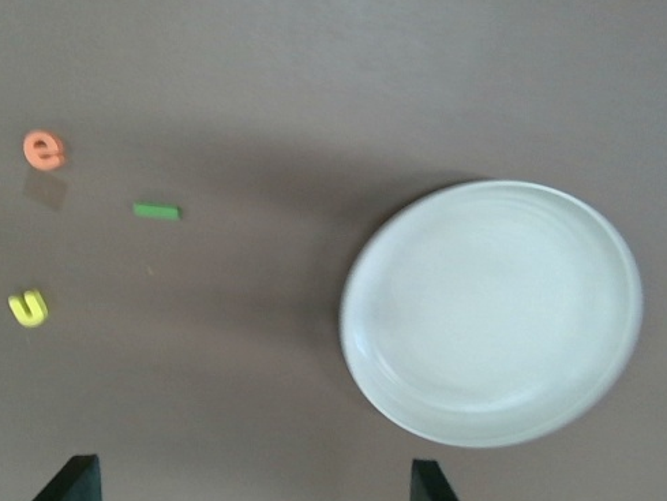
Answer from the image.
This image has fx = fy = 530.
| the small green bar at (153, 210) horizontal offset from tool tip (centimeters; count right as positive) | -8.8 |
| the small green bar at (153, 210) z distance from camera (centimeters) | 37.7 |
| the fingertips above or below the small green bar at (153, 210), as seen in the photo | below |
